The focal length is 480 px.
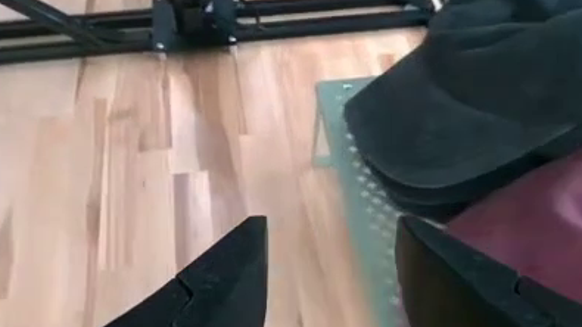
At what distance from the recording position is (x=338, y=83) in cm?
49.7

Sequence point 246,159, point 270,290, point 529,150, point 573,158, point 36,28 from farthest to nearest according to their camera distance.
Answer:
point 36,28 > point 246,159 > point 270,290 > point 529,150 > point 573,158

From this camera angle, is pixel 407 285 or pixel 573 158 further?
pixel 573 158

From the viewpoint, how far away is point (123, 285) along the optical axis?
0.530 meters

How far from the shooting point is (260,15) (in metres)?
0.754

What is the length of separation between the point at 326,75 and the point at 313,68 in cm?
2.4

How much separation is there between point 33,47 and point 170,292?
747 mm

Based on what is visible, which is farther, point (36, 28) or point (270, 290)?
point (36, 28)

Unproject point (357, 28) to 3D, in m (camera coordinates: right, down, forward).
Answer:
(0.105, -0.214, 0.752)

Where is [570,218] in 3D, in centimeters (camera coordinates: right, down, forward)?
(15.2, 3.0, 25.8)

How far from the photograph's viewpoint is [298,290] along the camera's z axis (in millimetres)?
534

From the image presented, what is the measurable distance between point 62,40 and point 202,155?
30.0 cm

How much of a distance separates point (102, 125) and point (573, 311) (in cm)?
65.2

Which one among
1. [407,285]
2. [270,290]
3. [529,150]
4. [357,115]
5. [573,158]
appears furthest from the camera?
[270,290]

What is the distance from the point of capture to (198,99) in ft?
2.209

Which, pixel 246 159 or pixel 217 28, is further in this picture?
pixel 217 28

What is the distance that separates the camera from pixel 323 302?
1.731 feet

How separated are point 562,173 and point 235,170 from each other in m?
0.402

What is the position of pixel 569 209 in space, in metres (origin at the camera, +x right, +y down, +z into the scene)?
(0.153, 0.026, 0.262)

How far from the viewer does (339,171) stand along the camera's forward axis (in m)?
0.441

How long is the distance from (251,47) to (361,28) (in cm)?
17.9

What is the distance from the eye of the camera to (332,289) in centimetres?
53.6

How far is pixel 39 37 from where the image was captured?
71.4 centimetres
